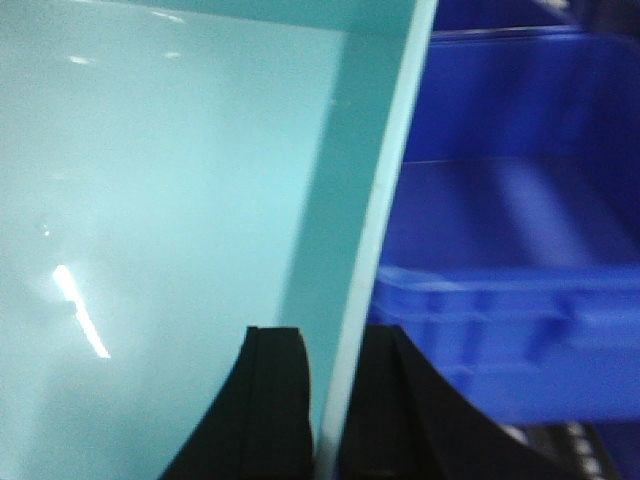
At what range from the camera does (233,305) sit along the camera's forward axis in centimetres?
20.0

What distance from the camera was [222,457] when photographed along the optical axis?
70 mm

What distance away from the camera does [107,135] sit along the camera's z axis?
0.715 feet

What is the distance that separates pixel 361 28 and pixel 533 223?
40.3 cm

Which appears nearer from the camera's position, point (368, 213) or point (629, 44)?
point (368, 213)

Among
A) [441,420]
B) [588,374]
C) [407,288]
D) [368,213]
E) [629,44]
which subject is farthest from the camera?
[629,44]

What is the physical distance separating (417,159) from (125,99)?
47.4 cm

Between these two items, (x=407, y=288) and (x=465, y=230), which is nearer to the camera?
(x=407, y=288)

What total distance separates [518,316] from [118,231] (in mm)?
230

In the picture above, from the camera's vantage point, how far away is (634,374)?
34.4cm

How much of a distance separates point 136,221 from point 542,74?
0.505 meters

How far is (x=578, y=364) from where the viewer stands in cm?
33.5

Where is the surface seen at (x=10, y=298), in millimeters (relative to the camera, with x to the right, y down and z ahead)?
(-127, 31, 205)

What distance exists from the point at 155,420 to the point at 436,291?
0.162 metres

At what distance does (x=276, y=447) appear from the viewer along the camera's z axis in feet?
0.242

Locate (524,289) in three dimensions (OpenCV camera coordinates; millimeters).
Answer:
(117, 38, 285)

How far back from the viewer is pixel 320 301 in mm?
203

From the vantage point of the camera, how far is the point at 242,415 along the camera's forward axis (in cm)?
8.1

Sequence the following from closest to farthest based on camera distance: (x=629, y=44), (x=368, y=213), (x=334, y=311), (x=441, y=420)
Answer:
(x=441, y=420)
(x=368, y=213)
(x=334, y=311)
(x=629, y=44)

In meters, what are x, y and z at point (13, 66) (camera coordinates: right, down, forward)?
(-0.142, -0.073, 0.231)

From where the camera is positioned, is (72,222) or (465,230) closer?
(72,222)

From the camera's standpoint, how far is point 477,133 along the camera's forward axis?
61.6cm

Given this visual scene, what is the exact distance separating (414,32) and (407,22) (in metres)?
0.054
